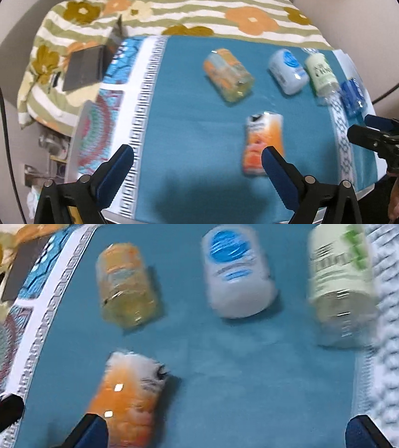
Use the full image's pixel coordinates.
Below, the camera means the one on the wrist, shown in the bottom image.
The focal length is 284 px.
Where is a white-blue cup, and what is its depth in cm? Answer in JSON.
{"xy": [235, 270], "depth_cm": 23.5}
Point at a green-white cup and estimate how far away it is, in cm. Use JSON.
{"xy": [341, 281], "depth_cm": 20.8}
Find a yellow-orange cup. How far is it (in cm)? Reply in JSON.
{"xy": [127, 281], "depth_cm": 26.9}
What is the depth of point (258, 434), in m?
0.234
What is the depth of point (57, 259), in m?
0.413
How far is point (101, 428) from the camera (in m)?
0.100
